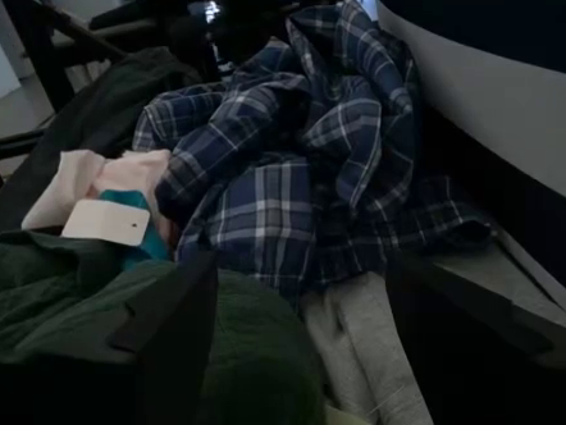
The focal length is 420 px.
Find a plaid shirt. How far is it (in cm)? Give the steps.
Location: (288, 186)
Edge pixels: (180, 223), (415, 116)
Span in pixels = √((415 − 180)² + (223 − 116)²) = 258 px
Real span ≈ 17.0 cm
Depth = focal length × real span ÷ span in pixels = 420 × 17.0 ÷ 258 = 27.7 cm
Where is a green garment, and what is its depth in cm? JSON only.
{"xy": [51, 283], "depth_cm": 21.9}
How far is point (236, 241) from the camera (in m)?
0.255
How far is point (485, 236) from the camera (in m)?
0.286
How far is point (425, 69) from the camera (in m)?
0.298
